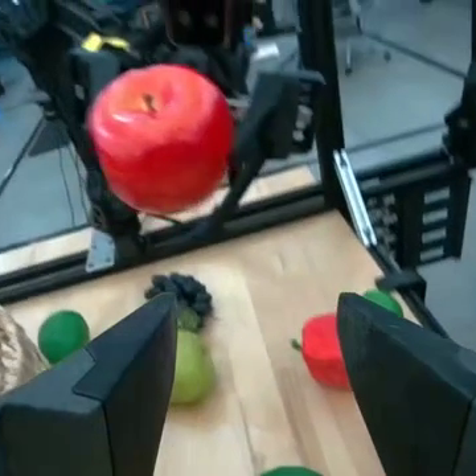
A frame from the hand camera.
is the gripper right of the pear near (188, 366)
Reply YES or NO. YES
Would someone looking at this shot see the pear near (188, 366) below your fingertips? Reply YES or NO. YES.
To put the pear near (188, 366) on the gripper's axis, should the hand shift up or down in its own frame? The gripper should go down.
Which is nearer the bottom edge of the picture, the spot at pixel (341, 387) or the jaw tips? The spot at pixel (341, 387) is nearer the bottom of the picture than the jaw tips.
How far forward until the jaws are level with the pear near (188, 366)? Looks like 30.1 cm.
